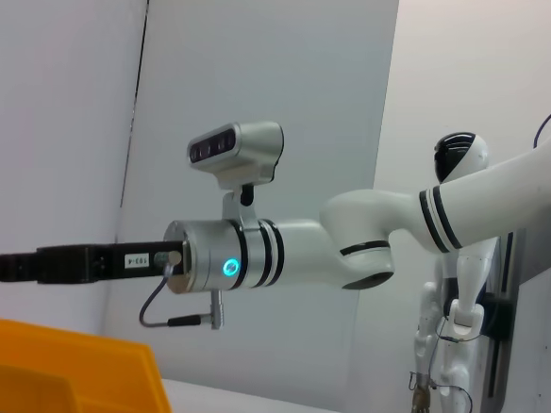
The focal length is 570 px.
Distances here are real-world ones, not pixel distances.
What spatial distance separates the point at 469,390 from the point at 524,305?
34.5 cm

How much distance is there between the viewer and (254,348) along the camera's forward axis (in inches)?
34.73

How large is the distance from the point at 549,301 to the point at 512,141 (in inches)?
34.06

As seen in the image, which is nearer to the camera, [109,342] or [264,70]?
[109,342]

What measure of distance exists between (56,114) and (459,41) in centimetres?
222.6

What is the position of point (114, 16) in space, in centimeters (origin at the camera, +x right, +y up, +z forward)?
(-23.5, 27.8, 84.9)

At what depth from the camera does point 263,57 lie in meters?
0.91

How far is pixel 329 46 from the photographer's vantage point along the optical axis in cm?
89.1

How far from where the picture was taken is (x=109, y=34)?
0.84 metres

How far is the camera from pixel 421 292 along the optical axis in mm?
2319

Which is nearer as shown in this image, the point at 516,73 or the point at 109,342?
the point at 109,342

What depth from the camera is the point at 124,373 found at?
55.4 cm

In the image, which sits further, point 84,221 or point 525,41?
point 525,41

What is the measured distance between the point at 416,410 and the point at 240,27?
72.80 inches

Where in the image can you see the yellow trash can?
(78, 383)

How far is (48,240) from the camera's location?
29.19 inches

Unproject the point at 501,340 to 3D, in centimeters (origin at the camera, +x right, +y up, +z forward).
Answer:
(74.2, -44.3, 190.9)

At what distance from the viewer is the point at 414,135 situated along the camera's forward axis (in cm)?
258.2
